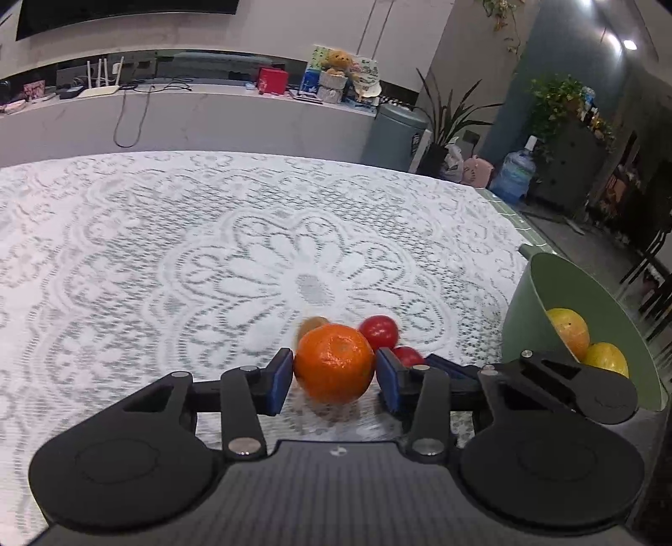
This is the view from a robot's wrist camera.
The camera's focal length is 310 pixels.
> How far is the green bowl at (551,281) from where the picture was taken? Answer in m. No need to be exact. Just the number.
0.27
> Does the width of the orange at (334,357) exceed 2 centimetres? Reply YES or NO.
YES
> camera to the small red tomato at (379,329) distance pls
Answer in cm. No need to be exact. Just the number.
20
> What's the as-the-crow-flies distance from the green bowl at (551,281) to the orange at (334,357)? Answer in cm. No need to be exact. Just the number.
26
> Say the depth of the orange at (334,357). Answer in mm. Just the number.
133
